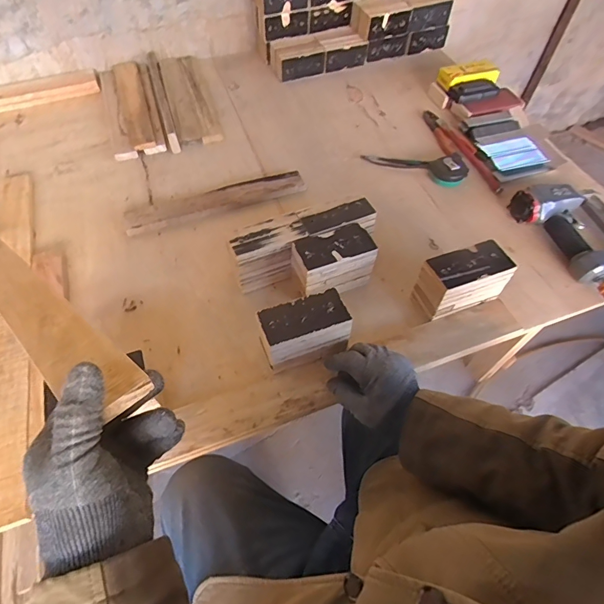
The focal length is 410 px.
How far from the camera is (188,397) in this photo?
0.56 meters

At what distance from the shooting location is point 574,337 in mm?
1373

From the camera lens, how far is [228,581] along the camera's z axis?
474 mm

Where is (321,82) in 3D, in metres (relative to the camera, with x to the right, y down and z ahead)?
(0.046, -0.522, 0.957)

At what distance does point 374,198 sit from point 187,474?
578 millimetres

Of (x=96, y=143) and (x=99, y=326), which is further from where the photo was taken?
(x=96, y=143)

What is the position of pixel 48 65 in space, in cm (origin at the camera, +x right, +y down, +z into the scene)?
(-60.1, -55.9, 92.6)

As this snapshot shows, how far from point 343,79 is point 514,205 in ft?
1.68

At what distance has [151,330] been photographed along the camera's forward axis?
620 millimetres

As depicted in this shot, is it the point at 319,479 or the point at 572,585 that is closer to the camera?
the point at 572,585

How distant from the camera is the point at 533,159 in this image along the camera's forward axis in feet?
2.83

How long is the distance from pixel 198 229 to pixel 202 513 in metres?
0.46

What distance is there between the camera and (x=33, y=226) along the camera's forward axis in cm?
71.6

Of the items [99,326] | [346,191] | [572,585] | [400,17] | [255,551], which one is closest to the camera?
[572,585]

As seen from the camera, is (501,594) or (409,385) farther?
(409,385)

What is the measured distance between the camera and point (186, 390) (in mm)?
568

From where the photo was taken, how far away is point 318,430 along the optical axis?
1.13 meters

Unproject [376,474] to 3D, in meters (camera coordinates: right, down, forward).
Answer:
(0.105, 0.243, 0.585)

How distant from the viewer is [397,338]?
0.62 metres

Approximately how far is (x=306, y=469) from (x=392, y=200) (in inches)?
28.15

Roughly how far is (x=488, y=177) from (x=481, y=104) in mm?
212

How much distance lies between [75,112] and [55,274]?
1.575ft

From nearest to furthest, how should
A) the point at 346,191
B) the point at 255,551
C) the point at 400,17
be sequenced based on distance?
the point at 255,551, the point at 346,191, the point at 400,17
